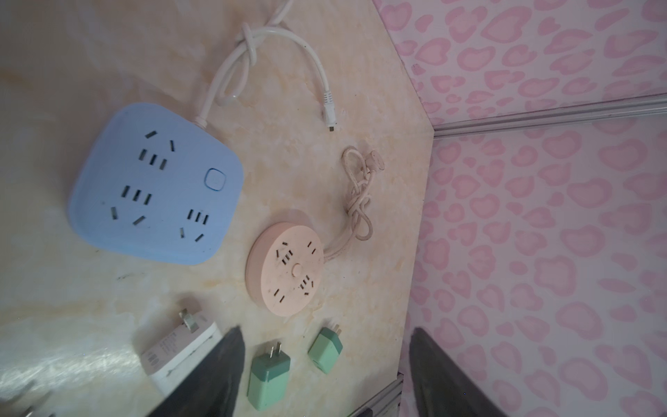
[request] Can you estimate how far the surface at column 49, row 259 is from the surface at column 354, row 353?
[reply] 17.7 inches
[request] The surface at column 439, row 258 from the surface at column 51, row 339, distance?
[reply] 29.7 inches
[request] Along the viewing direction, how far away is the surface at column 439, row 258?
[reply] 27.4 inches
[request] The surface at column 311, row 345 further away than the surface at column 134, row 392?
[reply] yes
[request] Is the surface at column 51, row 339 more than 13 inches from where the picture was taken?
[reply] no
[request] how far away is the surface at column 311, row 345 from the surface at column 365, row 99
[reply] 15.5 inches
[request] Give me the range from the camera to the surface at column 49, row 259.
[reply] 5.8 inches
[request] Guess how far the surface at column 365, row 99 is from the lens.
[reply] 16.4 inches
